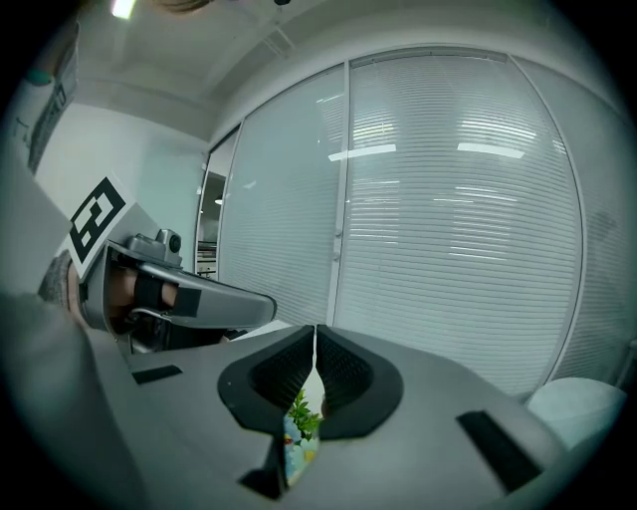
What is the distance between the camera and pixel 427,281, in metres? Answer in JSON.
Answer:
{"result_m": 0.466}
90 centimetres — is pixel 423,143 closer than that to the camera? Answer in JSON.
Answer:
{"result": true}
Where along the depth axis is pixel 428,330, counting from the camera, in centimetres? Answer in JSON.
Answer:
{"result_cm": 45.0}
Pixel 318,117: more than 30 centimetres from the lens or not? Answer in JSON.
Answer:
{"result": true}
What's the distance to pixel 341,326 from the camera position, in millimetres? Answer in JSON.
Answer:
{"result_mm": 631}
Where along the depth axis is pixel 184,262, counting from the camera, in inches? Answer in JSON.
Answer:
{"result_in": 62.8}
